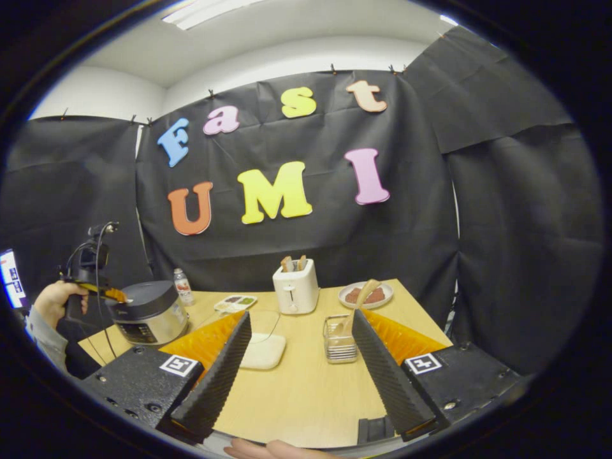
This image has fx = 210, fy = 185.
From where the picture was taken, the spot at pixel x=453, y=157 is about 79.0 centimeters away.
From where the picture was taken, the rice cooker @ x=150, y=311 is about 40.3 centimeters away.
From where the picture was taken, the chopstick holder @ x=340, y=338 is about 37.7 centimeters away.
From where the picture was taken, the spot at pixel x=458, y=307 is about 87.9 centimeters away.
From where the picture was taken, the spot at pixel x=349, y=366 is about 35.3 centimeters away.
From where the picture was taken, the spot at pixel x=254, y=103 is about 101.0 centimeters away.
